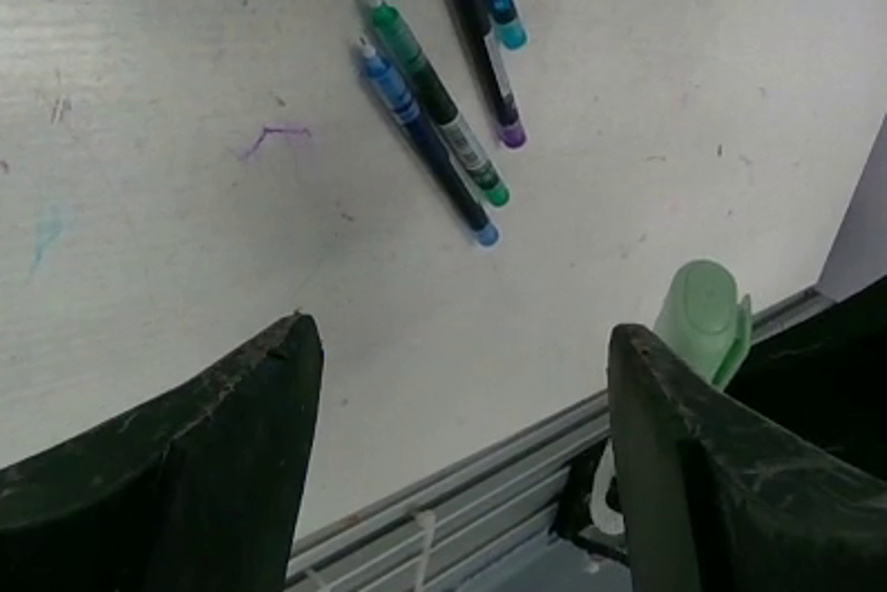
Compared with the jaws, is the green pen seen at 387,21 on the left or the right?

Left

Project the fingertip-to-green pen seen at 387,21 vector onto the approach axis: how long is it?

5.7 inches

